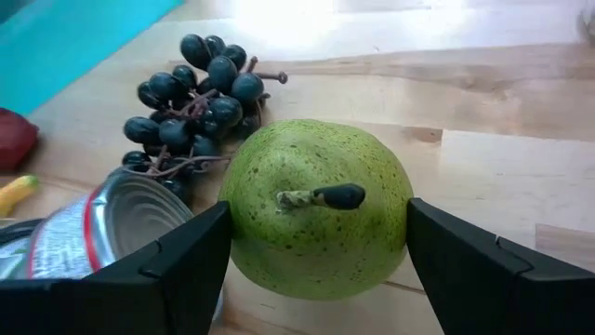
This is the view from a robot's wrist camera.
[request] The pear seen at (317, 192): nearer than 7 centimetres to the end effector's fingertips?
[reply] yes
